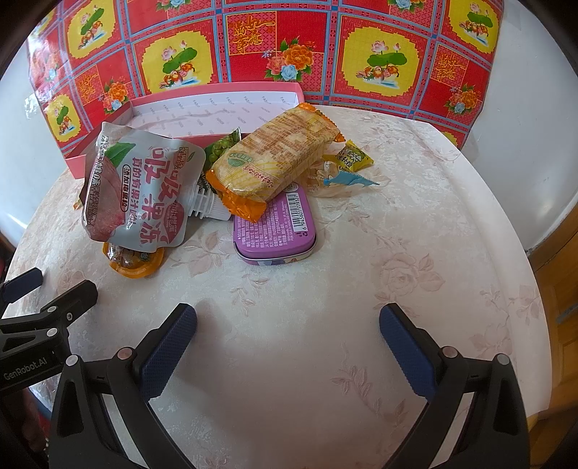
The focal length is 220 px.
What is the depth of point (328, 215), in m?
0.152
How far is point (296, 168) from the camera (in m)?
0.128
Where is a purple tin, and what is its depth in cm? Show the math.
Position in the image: (284, 236)
Opposite edges: (233, 239), (311, 216)
Size in the image = √((311 − 233)² + (239 − 216)²) = 81 px
Physical size ≈ 4.6 cm
Distance from the camera = focal length × physical size ÷ size in the image = 220 × 4.6 ÷ 81 = 12.5 cm
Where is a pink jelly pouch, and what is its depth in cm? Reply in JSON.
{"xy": [143, 178], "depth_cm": 9.7}
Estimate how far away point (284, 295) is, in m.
0.119
